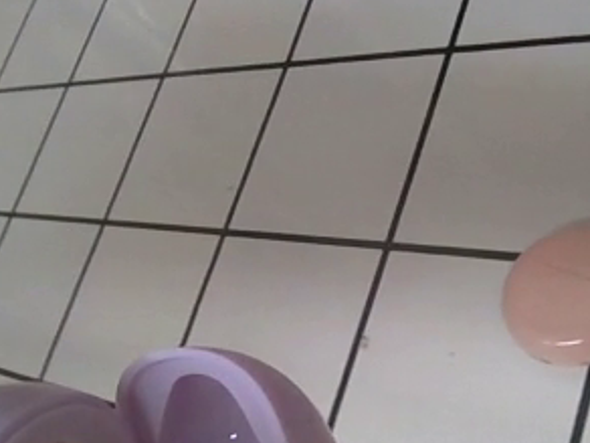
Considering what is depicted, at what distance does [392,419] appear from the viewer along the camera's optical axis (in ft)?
1.009

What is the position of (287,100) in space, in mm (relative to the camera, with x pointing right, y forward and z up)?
(-3, 430, 63)

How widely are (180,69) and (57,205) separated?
0.380 feet

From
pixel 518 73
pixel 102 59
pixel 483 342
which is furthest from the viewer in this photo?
pixel 102 59

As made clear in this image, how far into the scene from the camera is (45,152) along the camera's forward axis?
0.551 m

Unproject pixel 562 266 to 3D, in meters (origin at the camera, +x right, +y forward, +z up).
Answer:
(0.093, 0.275, -0.016)

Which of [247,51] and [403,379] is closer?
[403,379]

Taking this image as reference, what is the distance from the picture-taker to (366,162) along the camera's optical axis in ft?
1.238

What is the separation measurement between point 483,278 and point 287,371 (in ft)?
0.314

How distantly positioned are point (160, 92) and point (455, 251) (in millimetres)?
246

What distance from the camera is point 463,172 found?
34.3cm

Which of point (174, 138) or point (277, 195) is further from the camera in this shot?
point (174, 138)

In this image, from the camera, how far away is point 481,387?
11.52 inches

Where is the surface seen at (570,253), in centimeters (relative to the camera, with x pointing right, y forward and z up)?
(9.6, 27.5, -1.1)

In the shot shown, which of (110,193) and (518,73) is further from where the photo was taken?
(110,193)

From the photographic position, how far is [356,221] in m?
0.365

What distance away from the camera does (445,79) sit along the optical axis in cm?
37.3

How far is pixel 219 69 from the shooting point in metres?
0.477

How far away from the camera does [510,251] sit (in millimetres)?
313

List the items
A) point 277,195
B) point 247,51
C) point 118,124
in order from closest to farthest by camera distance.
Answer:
point 277,195 → point 247,51 → point 118,124

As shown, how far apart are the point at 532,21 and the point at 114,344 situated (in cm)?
26.0

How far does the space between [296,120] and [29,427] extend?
0.354 m

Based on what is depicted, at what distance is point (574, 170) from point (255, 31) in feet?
0.741
